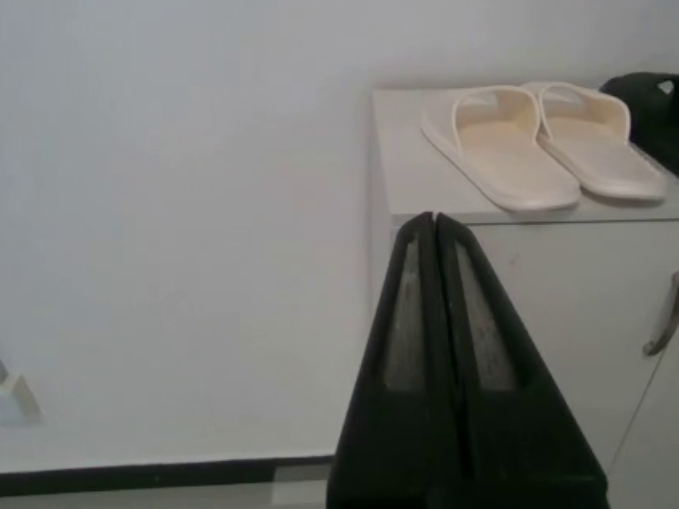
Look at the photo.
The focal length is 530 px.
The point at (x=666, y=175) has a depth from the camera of 36cm.
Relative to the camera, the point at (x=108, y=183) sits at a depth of 57cm.
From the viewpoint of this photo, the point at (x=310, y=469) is 84cm away.
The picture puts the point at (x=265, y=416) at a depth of 78cm.
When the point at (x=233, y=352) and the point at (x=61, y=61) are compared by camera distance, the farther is the point at (x=233, y=352).
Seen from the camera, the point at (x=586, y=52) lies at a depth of 51cm.
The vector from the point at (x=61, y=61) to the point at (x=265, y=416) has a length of 52cm.
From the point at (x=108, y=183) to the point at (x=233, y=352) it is 27cm.
